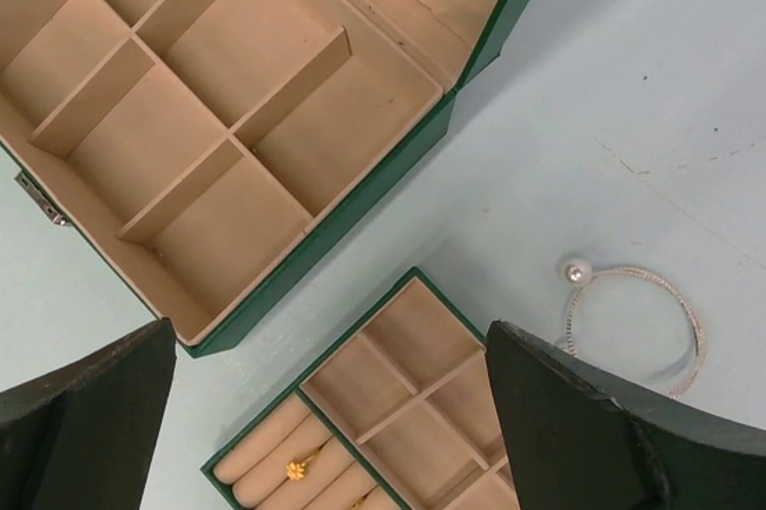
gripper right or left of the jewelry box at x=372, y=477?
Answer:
left
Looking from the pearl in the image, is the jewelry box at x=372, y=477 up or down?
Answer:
down
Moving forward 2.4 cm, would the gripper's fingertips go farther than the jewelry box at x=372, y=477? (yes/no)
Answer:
yes
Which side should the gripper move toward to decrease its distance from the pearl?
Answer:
right
